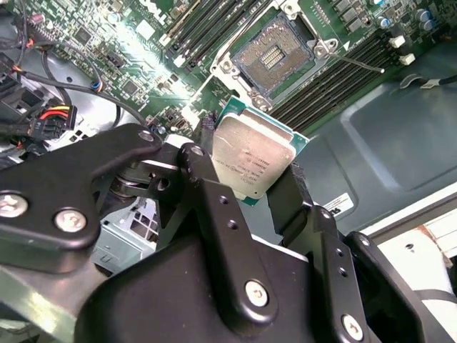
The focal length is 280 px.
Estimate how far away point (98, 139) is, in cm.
9.2
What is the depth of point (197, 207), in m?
0.088
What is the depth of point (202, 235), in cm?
8.0
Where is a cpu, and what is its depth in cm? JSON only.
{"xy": [250, 161], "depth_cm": 14.9}
